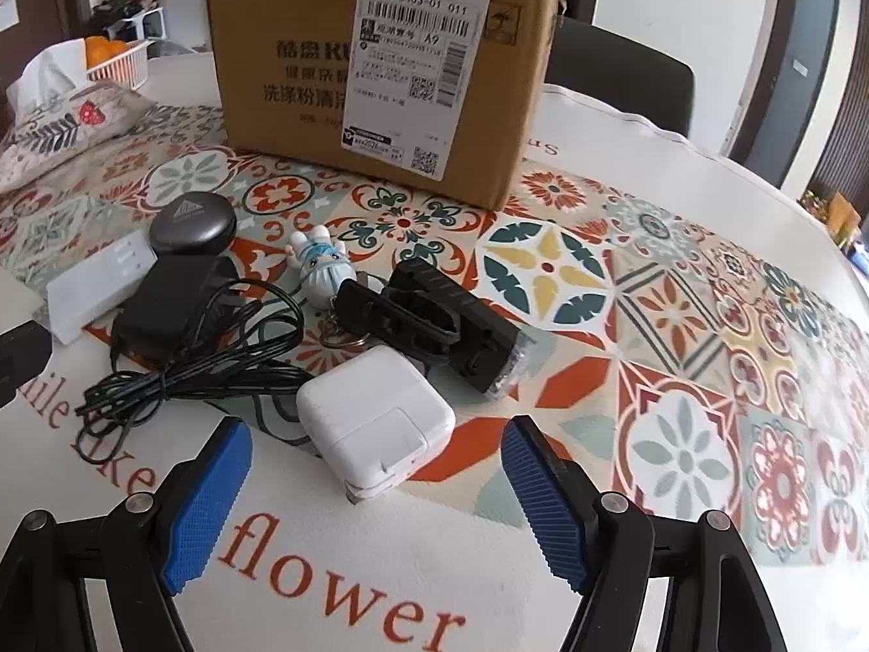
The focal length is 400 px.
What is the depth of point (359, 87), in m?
0.222
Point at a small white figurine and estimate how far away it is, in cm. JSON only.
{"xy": [322, 260], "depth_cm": 18.4}
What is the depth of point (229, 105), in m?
0.274
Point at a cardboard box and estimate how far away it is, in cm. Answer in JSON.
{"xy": [282, 26], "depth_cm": 20.6}
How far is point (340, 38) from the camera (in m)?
0.200
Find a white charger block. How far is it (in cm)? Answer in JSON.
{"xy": [372, 415], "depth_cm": 13.0}
